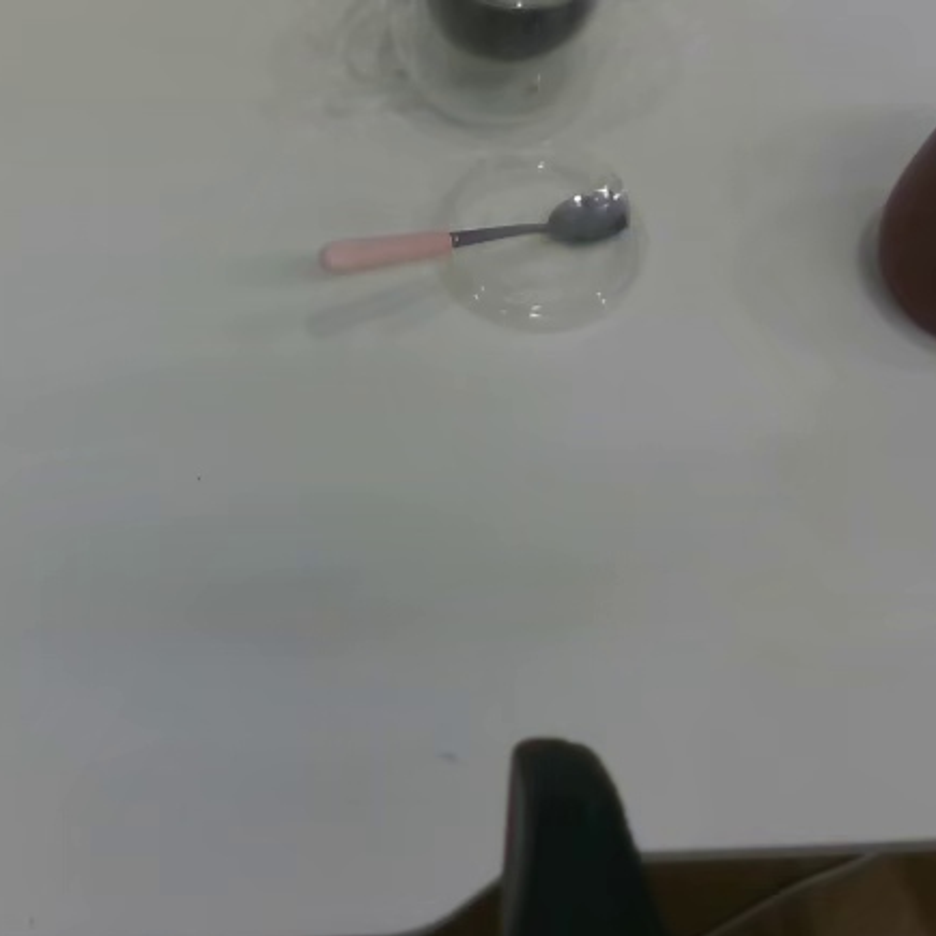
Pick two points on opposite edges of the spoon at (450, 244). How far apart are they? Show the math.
Actual size ≈ 13.2 cm
Edge pixels: (328, 269), (630, 209)
Apparent size = √((630 − 328)² + (269 − 209)²) = 308 px
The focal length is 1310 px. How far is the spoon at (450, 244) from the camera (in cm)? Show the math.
Depth = focal length × actual size / apparent size = 1310 × 13.2 / 308 = 56.1 cm
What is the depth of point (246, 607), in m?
0.498
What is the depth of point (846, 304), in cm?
55.2
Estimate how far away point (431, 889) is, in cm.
45.4
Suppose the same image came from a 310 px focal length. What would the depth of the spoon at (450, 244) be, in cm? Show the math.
Depth = focal length × actual size / apparent size = 310 × 13.2 / 308 = 13.3 cm
